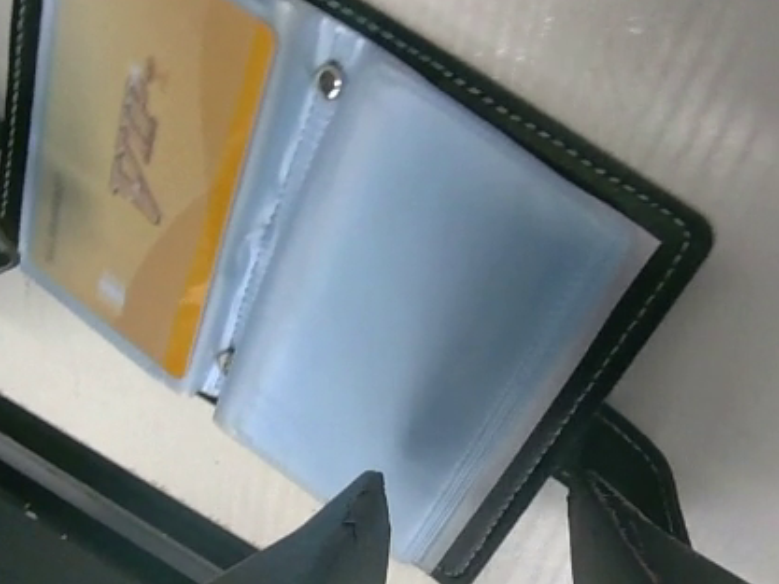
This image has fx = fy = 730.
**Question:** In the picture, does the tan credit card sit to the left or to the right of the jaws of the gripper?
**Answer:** Left

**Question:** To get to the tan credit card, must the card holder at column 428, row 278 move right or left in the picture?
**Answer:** Left

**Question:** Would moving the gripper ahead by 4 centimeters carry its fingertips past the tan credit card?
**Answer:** No

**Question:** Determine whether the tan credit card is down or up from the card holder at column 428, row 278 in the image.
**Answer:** Up

